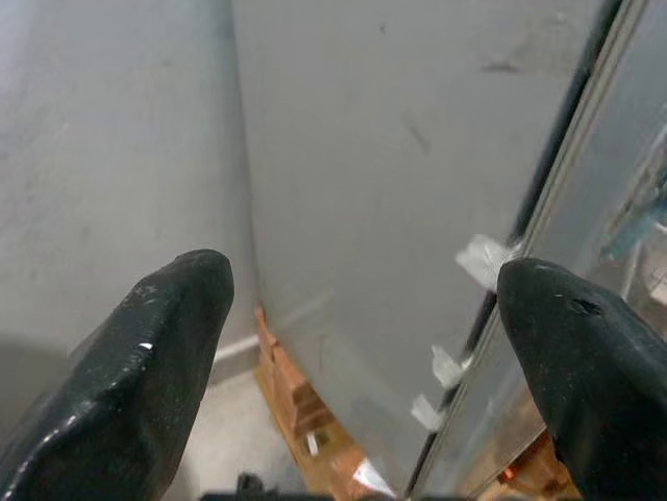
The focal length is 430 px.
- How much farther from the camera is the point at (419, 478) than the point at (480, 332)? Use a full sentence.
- Taking the point at (480, 332) as the reference, the point at (419, 478) is farther away by 7.1 in.
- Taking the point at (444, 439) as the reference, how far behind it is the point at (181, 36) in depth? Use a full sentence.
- The offset in depth of the point at (181, 36) relative to the point at (444, 439) is 4.0 in.
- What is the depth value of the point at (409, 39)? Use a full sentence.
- The distance from the camera to the point at (409, 39) is 10.5 in.
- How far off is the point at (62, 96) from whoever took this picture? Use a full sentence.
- In camera coordinates, the point at (62, 96) has a depth of 18.9 in.
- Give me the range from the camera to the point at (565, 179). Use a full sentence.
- The distance between the lens and the point at (565, 179) is 8.3 in.
